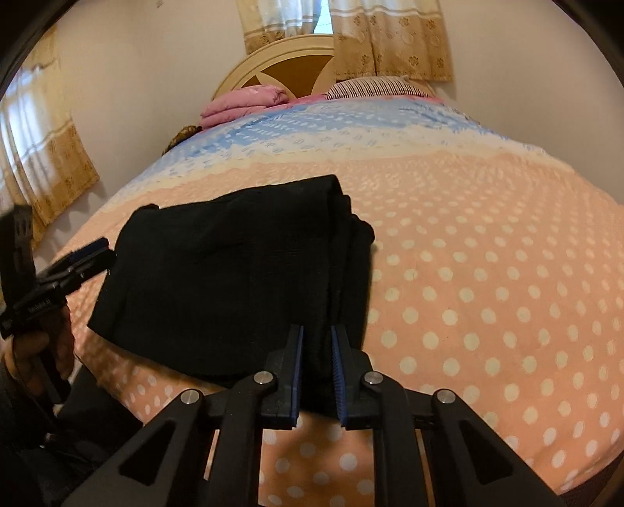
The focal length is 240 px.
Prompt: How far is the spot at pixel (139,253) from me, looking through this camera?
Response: 0.182 meters

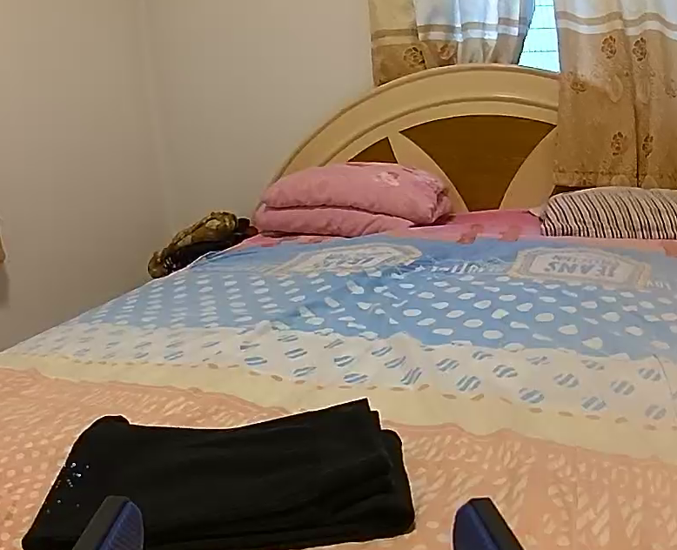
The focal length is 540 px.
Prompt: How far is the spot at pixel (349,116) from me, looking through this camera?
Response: 1.971 meters

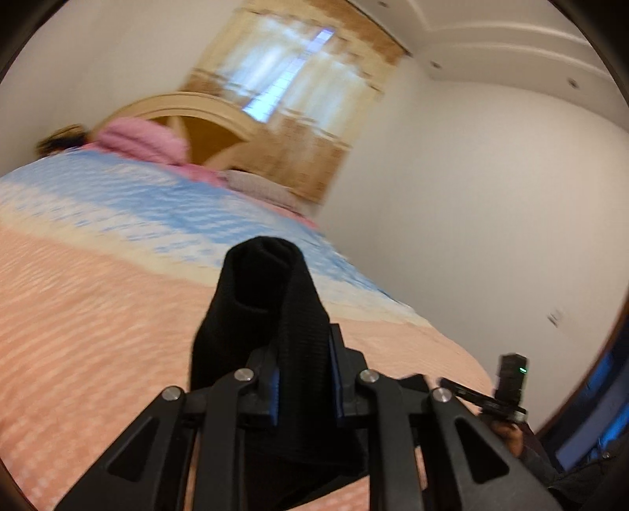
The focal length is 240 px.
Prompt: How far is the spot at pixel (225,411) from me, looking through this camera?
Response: 0.061 meters

